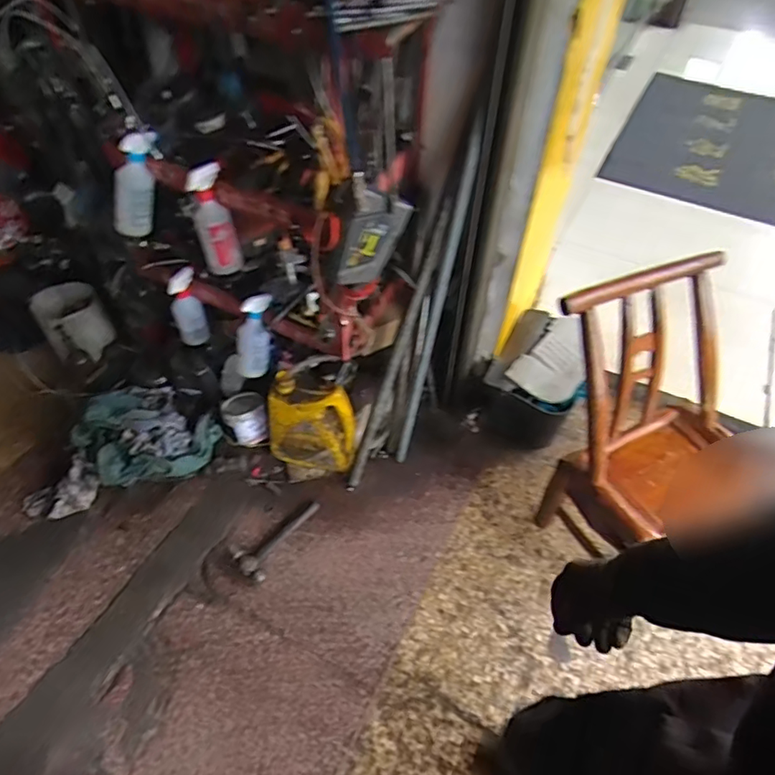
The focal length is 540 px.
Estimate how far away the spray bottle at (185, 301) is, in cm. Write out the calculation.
Opposite edges: (177, 271), (198, 346)
Real size ≈ 21.3 cm
Apparent size = √((198 - 177)² + (346 - 271)²) = 78 px
Depth = focal length · real size / apparent size = 540 · 21.3 / 78 = 147.5 cm
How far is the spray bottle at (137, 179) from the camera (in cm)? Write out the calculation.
Opposite edges: (136, 131), (132, 238)
Real size ≈ 23.4 cm
Apparent size = √((136 - 132)² + (238 - 131)²) = 107 px
Depth = focal length · real size / apparent size = 540 · 23.4 / 107 = 118.1 cm
